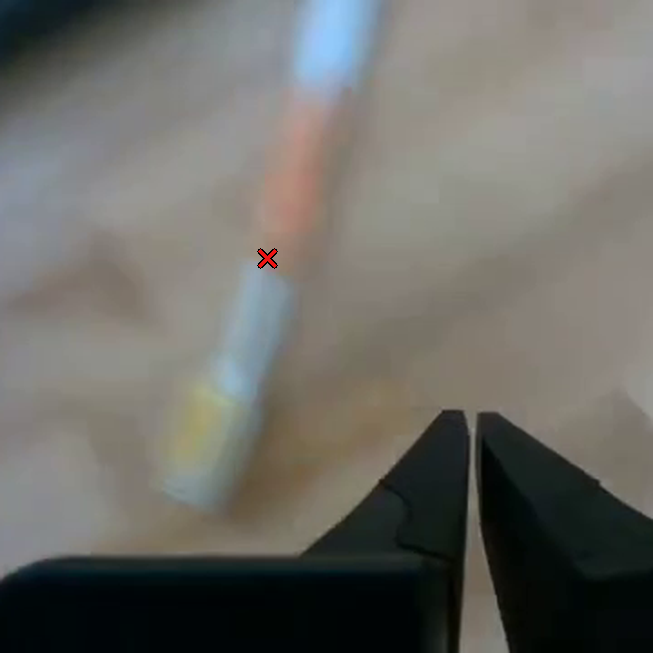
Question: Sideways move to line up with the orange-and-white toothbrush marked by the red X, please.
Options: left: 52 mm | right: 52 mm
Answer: left: 52 mm

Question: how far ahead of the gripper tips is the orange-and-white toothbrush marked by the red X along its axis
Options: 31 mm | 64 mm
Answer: 64 mm

